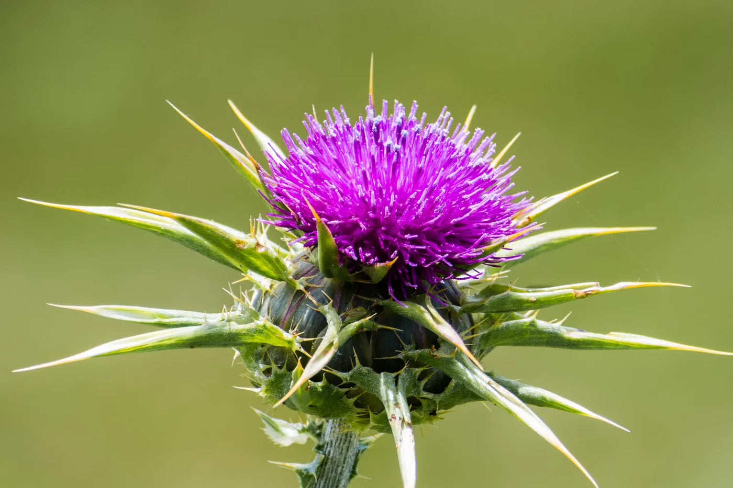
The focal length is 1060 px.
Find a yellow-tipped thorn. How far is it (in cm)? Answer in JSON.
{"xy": [552, 201], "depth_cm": 18.0}
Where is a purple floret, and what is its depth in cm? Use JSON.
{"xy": [397, 193], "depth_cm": 16.1}
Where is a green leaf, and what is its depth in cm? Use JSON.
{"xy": [188, 339], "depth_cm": 15.3}
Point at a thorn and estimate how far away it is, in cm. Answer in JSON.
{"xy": [371, 80], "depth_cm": 18.4}
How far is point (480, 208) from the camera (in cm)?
16.5
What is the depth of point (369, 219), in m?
0.160
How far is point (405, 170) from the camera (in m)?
0.163
